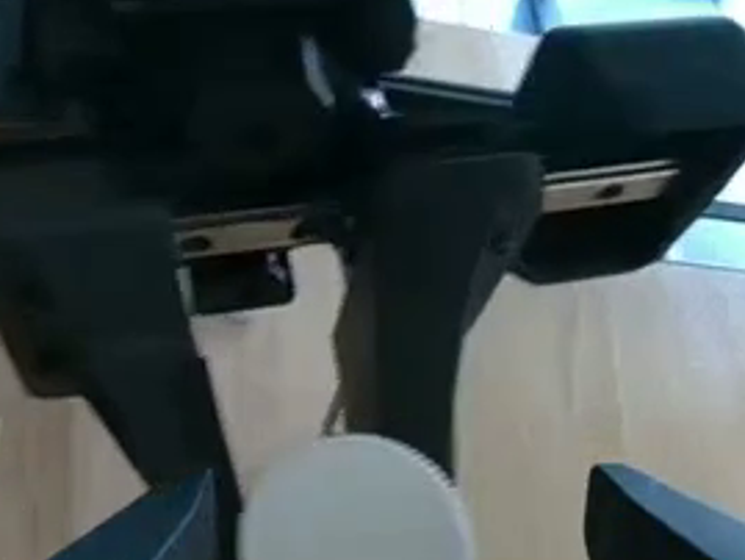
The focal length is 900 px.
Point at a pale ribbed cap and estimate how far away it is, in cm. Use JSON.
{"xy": [353, 522], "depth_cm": 10.5}
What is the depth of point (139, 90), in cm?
15.3
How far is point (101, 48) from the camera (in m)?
0.152
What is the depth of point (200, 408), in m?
0.142
